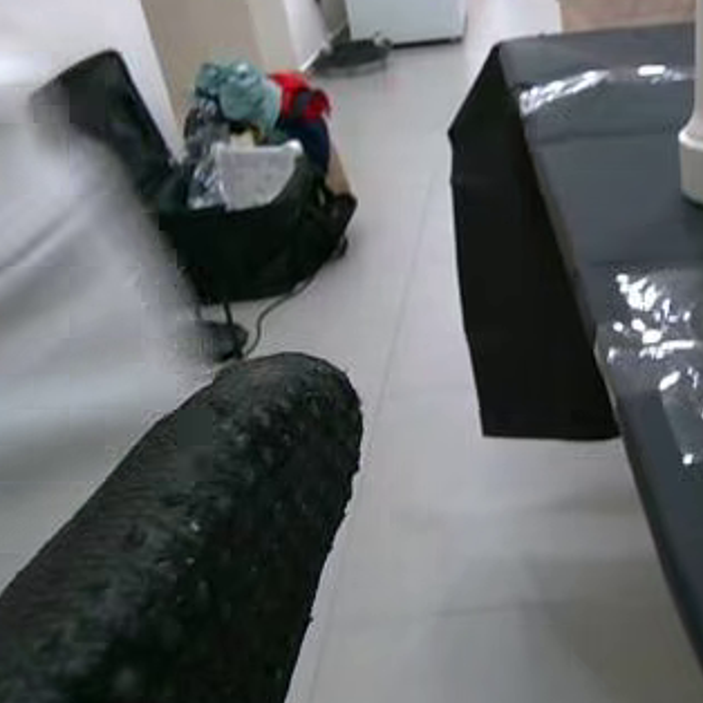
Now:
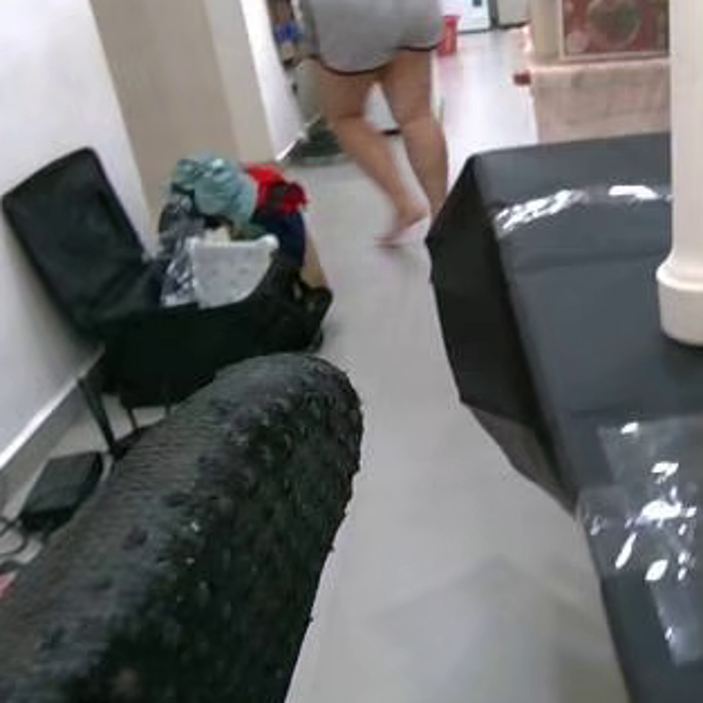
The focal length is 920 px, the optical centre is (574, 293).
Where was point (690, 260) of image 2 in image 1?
out of view
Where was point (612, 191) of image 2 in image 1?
[636, 71]
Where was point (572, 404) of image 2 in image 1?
[592, 255]
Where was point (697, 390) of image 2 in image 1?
out of view
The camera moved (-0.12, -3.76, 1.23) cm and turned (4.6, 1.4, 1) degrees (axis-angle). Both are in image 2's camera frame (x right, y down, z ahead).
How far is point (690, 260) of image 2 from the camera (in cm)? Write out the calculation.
Match in image 1: out of view, so can't triangulate
Depth by eye ≈ 50.3 cm
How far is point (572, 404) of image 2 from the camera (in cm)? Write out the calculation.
Match in image 1: (592, 255)
Lens distortion: small
Without the rotation = (592, 255) rotated by (-4.6, -1.4, -1) degrees = (569, 329)
Shift in y = 329 - 404 = -75 px
Pixels from centre = 329 - 293 = 36 px
Depth = (focal length · move down - pixels from centre · move ahead) / shift = (920 · (-3.76) - 36 · 1.23) / (-75) = (-3459.2 - 44.28) / (-75) = -3503.48 / (-75) = 46.7 cm
